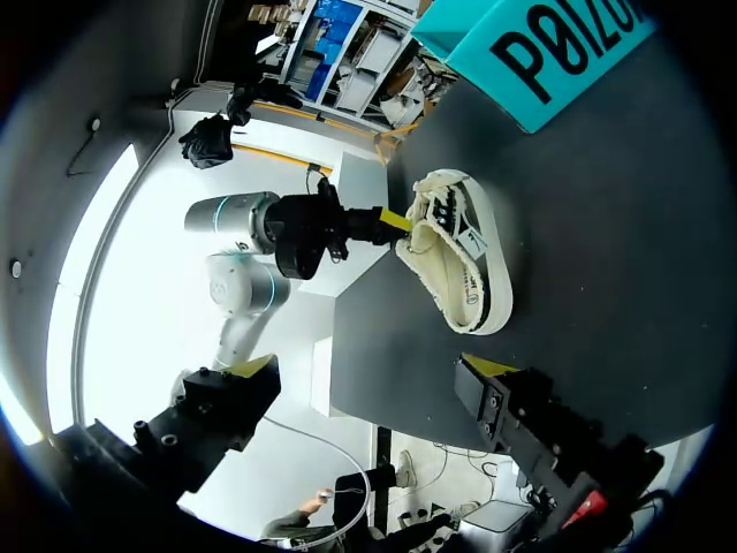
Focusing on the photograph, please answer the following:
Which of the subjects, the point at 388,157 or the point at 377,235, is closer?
the point at 377,235

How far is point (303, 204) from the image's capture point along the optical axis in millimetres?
289

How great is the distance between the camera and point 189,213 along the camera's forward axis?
32.6 centimetres

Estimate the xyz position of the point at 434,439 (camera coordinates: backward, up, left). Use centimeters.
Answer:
(-29.1, -24.6, -9.6)

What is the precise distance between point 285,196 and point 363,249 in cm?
26.9

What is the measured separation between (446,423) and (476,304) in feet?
0.579

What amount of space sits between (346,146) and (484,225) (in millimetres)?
2249

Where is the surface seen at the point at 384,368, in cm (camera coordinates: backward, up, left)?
(-46.7, -19.1, -2.8)

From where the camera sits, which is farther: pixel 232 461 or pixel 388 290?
pixel 232 461

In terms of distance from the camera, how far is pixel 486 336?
10.38 inches

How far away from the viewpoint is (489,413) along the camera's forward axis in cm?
6.3

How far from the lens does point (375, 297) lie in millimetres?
571

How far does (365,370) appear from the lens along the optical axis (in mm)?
540

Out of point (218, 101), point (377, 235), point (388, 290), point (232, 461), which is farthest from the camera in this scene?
point (218, 101)

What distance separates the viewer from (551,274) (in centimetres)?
19.9

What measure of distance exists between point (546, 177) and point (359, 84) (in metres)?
2.178

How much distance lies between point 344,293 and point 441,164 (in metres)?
0.505

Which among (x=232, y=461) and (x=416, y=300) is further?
(x=232, y=461)

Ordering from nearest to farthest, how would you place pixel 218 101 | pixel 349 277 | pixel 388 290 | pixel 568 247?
pixel 568 247
pixel 388 290
pixel 349 277
pixel 218 101

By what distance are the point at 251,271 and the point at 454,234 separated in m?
0.303

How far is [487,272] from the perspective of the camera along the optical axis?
0.245m

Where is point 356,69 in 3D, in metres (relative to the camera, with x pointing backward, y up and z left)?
(-1.582, 1.816, 0.121)

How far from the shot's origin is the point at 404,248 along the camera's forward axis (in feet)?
0.987
